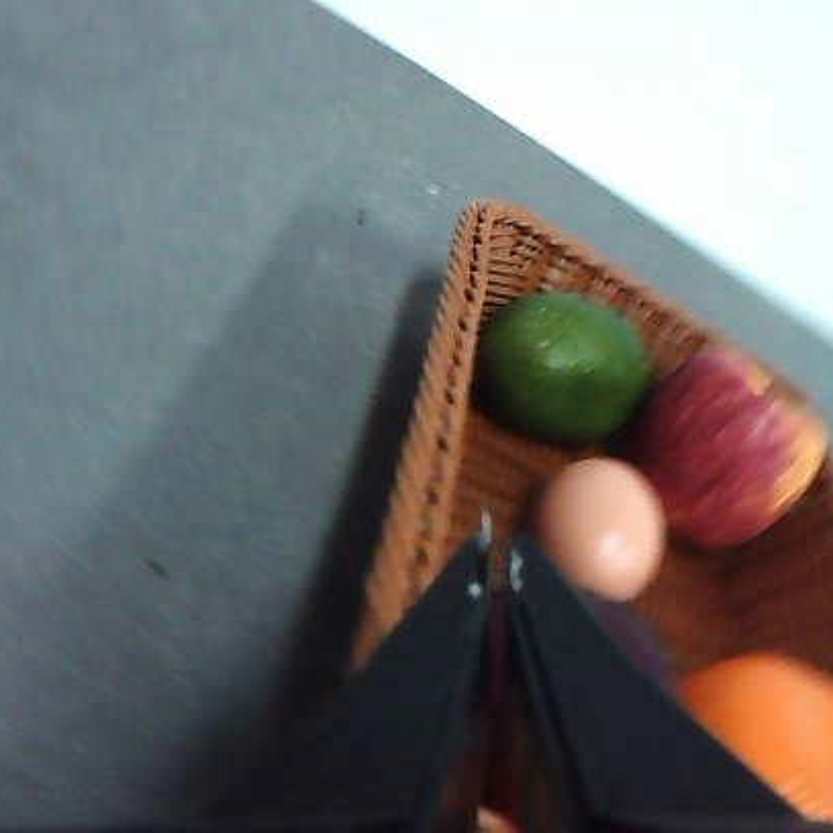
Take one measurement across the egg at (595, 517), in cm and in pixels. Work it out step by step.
Actual span ≈ 4.6 cm
Edge pixels: (555, 477), (654, 577)
Span in pixels = √((654 - 555)² + (577 - 477)²) = 141 px
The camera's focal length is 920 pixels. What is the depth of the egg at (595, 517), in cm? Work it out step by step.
Depth = focal length · actual span / span in pixels = 920 · 4.6 / 141 = 30.0 cm
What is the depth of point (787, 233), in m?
0.764
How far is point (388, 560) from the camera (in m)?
0.212
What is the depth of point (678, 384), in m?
0.373
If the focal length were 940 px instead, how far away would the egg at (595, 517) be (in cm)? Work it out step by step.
Depth = focal length · actual span / span in pixels = 940 · 4.6 / 141 = 30.7 cm
